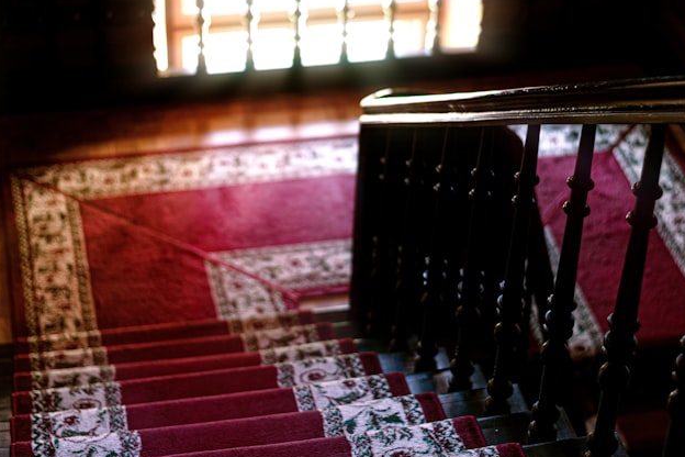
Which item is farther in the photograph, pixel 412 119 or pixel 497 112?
pixel 412 119

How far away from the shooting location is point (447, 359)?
3.28 m

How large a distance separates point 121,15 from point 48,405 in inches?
107

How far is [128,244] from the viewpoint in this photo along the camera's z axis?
16.1ft

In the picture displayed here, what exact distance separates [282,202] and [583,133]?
334cm

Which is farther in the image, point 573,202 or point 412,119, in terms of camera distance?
point 412,119

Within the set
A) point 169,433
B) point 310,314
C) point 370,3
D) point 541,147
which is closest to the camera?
point 169,433

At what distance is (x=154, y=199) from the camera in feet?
16.9

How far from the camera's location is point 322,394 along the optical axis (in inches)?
112

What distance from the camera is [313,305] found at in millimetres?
4757

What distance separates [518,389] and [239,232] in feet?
8.75

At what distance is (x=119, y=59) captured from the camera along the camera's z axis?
558 centimetres

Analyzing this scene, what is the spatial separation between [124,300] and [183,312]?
0.25m

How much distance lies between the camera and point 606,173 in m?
5.29

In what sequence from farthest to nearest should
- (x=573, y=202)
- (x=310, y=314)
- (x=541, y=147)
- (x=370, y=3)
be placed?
(x=370, y=3), (x=541, y=147), (x=310, y=314), (x=573, y=202)

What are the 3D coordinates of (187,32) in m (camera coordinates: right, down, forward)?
(-1.04, -1.31, 7.72)

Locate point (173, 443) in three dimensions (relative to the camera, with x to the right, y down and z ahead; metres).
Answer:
(-0.37, 0.47, 2.59)

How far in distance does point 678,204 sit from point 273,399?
2.83 m

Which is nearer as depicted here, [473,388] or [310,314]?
[473,388]

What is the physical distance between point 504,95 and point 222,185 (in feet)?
10.3

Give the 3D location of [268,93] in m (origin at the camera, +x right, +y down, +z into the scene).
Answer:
(-0.37, -0.68, 5.81)

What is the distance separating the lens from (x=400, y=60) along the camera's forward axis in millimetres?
5817

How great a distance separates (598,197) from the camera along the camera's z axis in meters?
5.14
